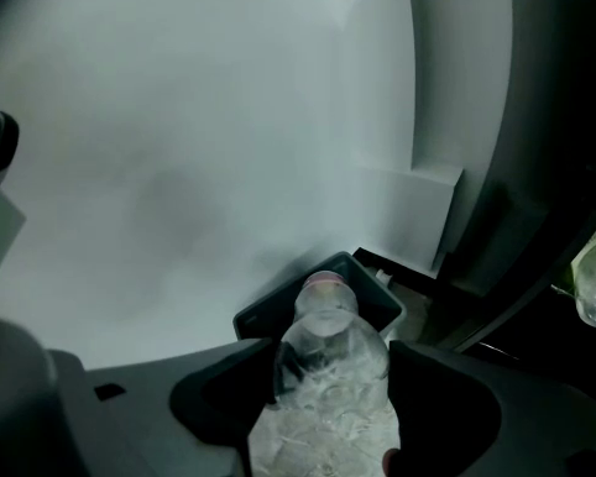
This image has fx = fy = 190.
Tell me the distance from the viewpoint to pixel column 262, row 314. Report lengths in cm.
36.7 cm
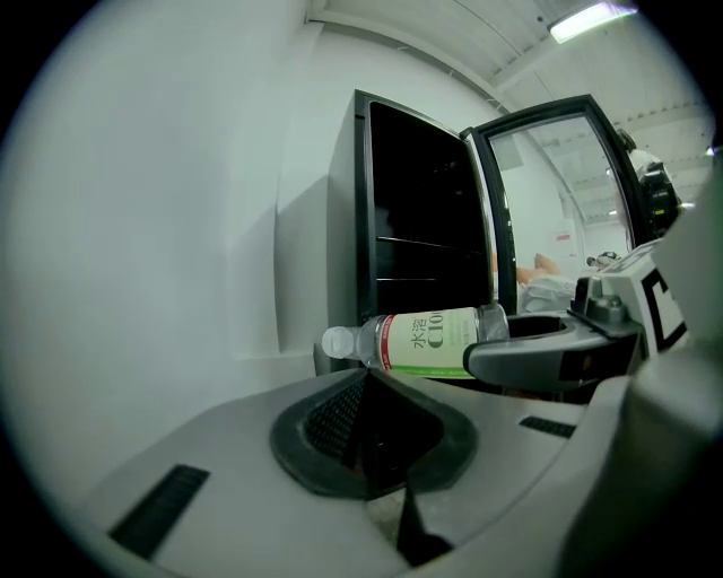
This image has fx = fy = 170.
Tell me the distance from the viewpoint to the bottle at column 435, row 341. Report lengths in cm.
13.4 cm
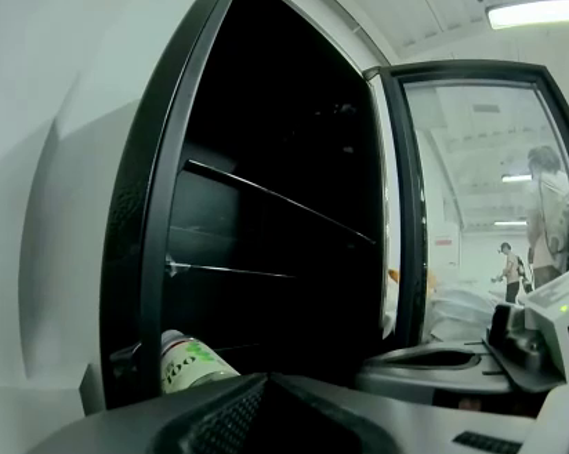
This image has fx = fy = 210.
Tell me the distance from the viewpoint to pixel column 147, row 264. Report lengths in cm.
10.0 cm
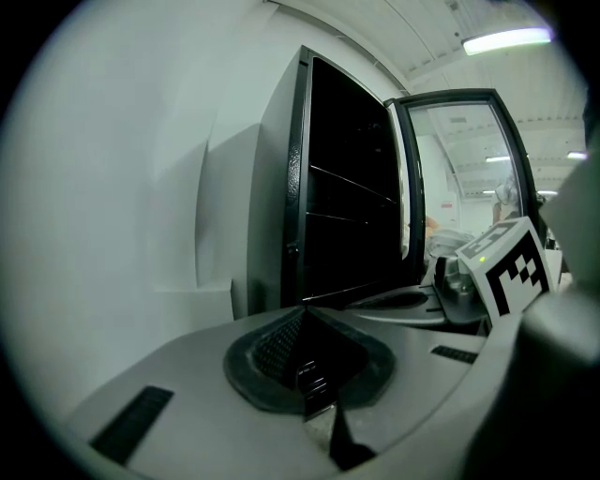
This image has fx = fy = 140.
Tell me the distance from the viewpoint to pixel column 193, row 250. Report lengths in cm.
35.9 cm
